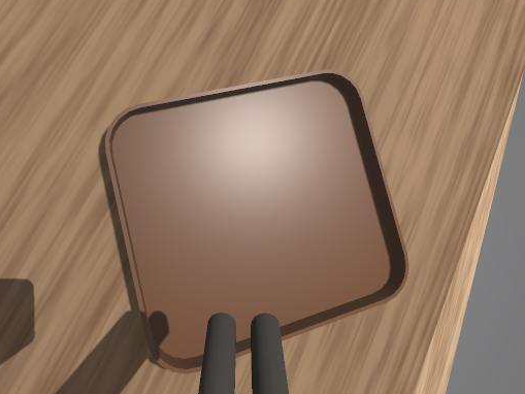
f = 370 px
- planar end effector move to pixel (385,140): Right: 91 millimeters; up: 30 millimeters.
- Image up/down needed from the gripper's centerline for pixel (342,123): Up.
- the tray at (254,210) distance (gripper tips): 101 millimeters.
